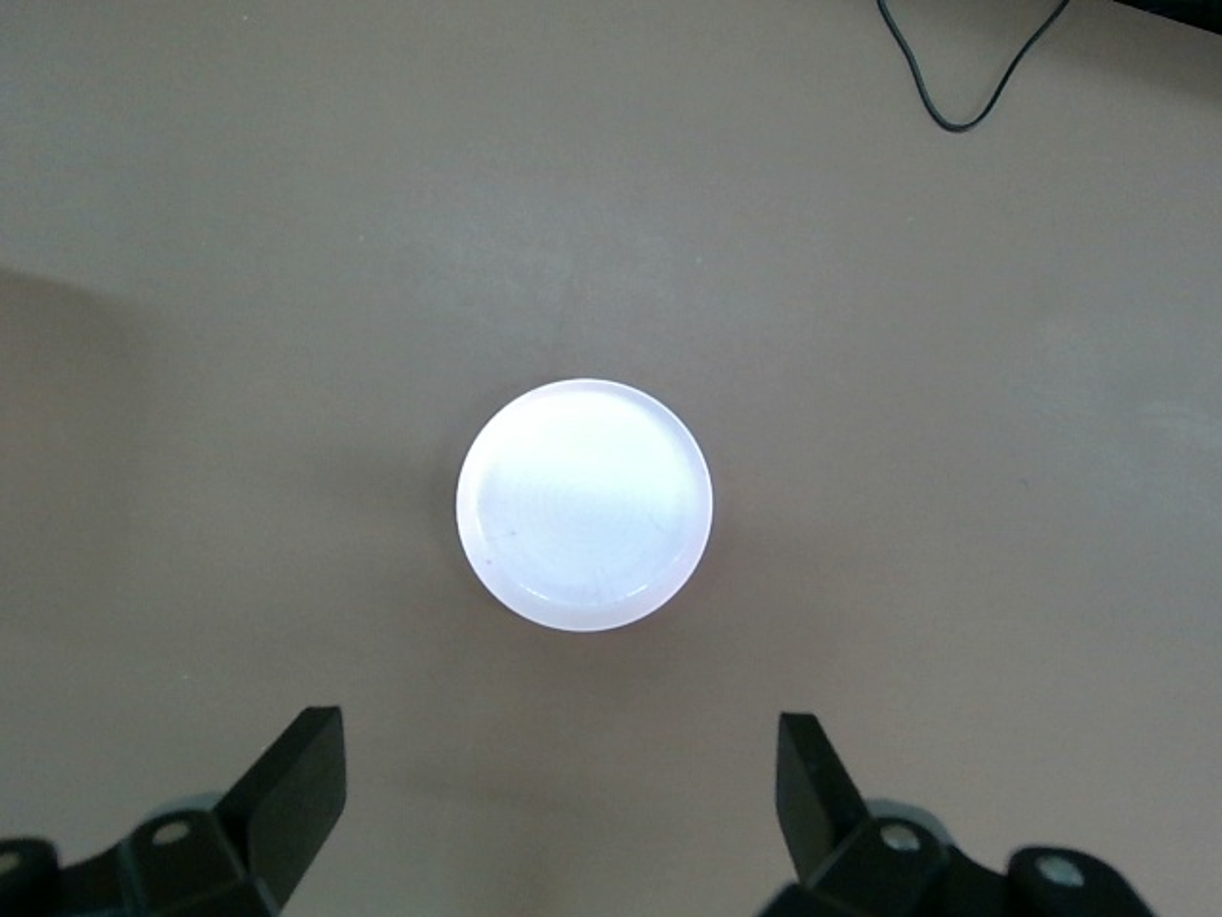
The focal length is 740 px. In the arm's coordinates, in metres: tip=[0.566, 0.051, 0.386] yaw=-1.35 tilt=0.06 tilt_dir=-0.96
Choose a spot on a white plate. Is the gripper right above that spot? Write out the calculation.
White plate: pixel (583, 482)
Going straight down, the gripper lands at: (567, 494)
Error right in the picture ≈ 0.012 m
Error up in the picture ≈ 0.010 m
Picture right, in the arm's axes = (cos(yaw), sin(yaw)) = (cos(-1.35), sin(-1.35)) = (0.219, -0.976)
Picture up, in the arm's axes = (-sin(yaw), cos(yaw)) = (0.976, 0.219)
Move = error right × picture right + error up × picture up = 0.012 × (0.219, -0.976) + 0.010 × (0.976, 0.219) = (0.012, -0.010) m
Goal = tip + move = (0.566, 0.051) + (0.012, -0.010) = (0.578, 0.041) m
Distance to move = √(0.012² + (-0.010)²) = 0.016 m
Lined up (within 0.02 m)? 0.016 < 0.02, so yes
